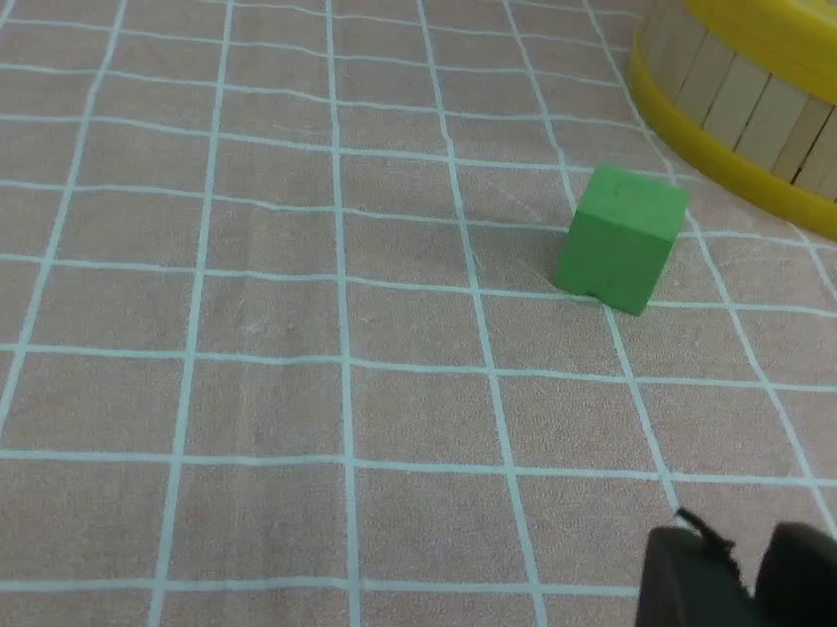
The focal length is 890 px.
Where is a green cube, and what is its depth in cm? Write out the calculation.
Location: (618, 239)
Opposite edges: (598, 299), (644, 176)
Apparent size = √((644 - 598)² + (299 - 176)²) = 131 px
Physical size ≈ 4.8 cm
Depth = focal length · physical size / apparent size = 890 · 4.8 / 131 = 32.6 cm
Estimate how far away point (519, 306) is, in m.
0.320
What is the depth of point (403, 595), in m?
0.232
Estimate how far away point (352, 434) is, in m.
0.267
